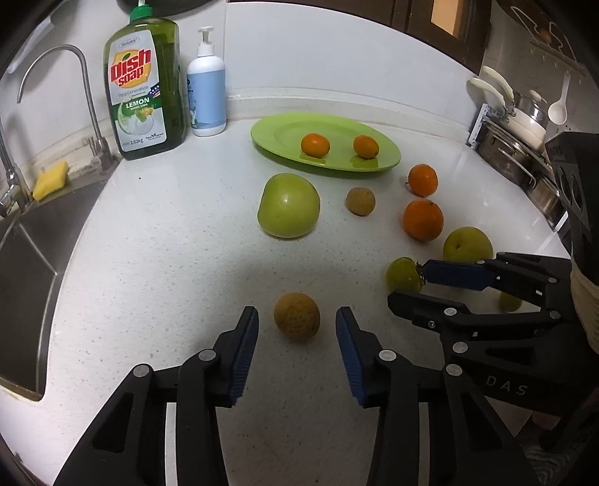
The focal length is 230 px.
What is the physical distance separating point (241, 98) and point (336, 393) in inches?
17.88

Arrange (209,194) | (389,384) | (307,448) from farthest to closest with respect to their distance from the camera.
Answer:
(209,194) → (307,448) → (389,384)

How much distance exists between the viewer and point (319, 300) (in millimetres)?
152

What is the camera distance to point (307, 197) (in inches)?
6.26

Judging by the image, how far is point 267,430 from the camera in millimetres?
95

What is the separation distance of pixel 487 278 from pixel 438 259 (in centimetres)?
7.3

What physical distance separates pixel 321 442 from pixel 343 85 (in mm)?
539

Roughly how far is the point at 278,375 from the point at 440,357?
11.2cm

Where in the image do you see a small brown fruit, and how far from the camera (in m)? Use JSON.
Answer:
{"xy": [297, 317], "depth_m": 0.119}

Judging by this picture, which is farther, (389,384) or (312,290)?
(312,290)

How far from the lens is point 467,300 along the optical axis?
6.27 inches

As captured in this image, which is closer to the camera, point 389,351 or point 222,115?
point 389,351

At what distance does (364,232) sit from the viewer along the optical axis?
0.199 m

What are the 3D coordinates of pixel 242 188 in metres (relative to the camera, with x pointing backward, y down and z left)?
(-0.225, -0.067, 0.056)

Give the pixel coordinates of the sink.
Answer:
(22, 261)

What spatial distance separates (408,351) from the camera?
13.1 cm

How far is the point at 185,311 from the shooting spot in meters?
0.136

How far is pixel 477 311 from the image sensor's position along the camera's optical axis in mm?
153

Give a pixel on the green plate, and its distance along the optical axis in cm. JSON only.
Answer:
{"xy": [284, 129], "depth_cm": 32.6}

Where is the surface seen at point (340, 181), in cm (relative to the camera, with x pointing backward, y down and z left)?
(-25.1, -8.2, -5.0)
